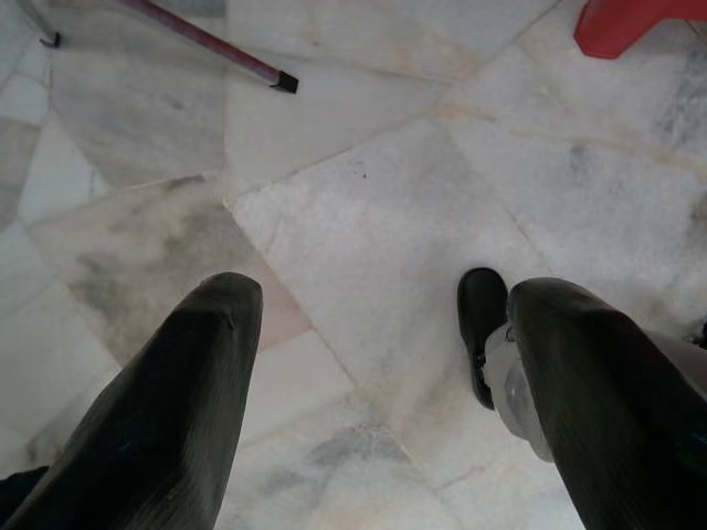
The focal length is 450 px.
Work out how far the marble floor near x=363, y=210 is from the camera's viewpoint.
25.7 inches
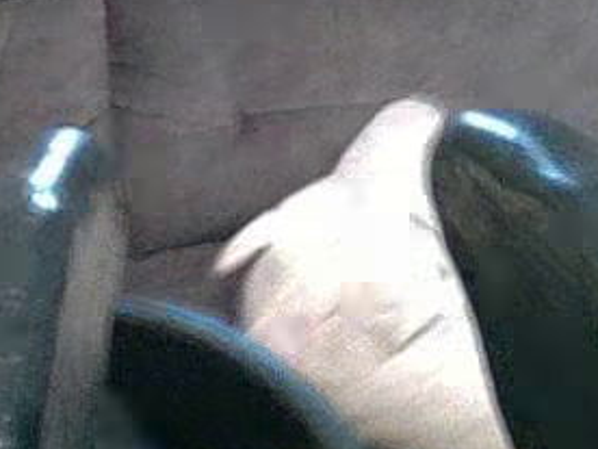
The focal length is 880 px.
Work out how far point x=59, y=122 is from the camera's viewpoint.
38.0 inches
